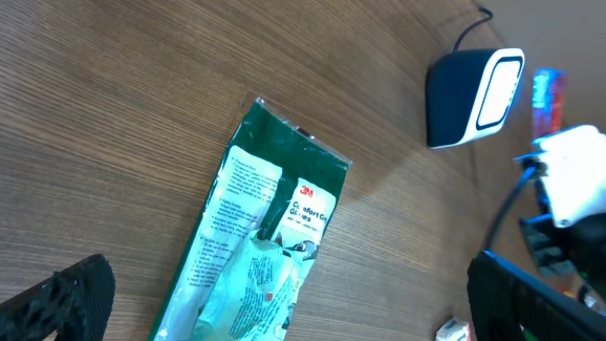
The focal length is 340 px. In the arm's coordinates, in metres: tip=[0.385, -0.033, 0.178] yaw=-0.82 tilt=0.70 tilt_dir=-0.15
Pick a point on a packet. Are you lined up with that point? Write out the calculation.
Packet: at (277, 184)
Where the gripper would land if lowered vertically: (148, 187)
Gap right in the image ≈ 0.106 m
Gap up in the image ≈ -0.003 m
Image right, in the arm's axes = (cos(yaw), sin(yaw)) = (cos(-0.82), sin(-0.82)) = (0.682, -0.731)
Image up, in the arm's axes = (-sin(yaw), cos(yaw)) = (0.731, 0.682)
Move = gap right * image right + gap up * image up = 0.106 * (0.682, -0.731) + (-0.003) * (0.731, 0.682) = (0.070, -0.080) m
New position = tip + move = (0.385, -0.033) + (0.070, -0.080) = (0.455, -0.113) m
Distance to move = sqrt(0.070^2 + (-0.080)^2) = 0.106 m
Lined up (within 0.02 m)? 0.106 >= 0.02, so no
